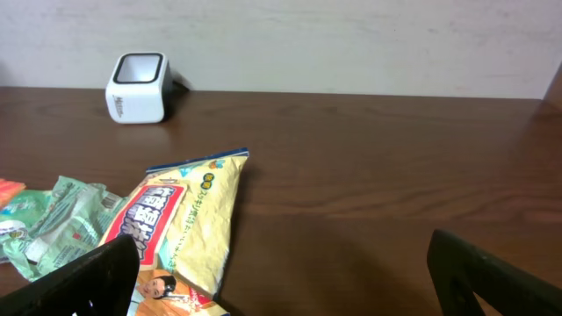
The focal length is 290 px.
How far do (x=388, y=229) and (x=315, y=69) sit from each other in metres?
0.367

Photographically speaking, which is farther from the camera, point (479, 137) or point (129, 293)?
point (479, 137)

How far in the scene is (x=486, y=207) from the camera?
0.323 meters

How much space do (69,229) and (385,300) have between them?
0.274 metres

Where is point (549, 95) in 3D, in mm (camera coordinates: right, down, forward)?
(555, -126, 579)

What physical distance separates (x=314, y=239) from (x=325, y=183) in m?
0.088

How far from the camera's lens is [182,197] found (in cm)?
25.9

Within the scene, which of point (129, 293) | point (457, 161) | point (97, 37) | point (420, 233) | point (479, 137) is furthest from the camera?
point (97, 37)

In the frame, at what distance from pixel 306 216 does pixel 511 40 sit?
54.5cm

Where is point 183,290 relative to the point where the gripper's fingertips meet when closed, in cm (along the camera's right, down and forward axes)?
(-7.0, 6.3, 11.3)

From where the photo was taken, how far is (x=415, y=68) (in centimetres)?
56.2

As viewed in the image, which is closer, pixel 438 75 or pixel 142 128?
pixel 142 128

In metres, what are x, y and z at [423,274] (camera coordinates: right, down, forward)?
(0.130, 0.105, 0.254)

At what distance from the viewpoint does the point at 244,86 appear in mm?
584

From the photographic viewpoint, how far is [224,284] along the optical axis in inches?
9.61

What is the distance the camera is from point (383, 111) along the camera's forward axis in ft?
1.732

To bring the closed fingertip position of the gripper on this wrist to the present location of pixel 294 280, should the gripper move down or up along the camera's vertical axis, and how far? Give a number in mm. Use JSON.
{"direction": "down", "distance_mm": 73}

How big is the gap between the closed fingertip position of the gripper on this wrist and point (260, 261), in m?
0.181

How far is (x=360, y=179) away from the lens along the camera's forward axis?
36.2cm

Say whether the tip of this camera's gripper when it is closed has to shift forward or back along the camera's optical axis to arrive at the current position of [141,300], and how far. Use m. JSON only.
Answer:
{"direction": "forward", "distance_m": 0.104}

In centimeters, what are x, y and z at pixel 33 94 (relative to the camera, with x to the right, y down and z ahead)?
(-49.6, -12.7, 57.2)

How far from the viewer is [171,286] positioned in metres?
0.208

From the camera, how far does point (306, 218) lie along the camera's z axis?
30.8cm

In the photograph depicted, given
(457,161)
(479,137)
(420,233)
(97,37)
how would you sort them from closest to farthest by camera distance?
1. (420,233)
2. (457,161)
3. (479,137)
4. (97,37)

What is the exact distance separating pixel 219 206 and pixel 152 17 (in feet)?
1.381

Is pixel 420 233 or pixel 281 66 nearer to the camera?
pixel 420 233

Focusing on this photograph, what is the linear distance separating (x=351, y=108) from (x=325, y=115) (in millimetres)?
62
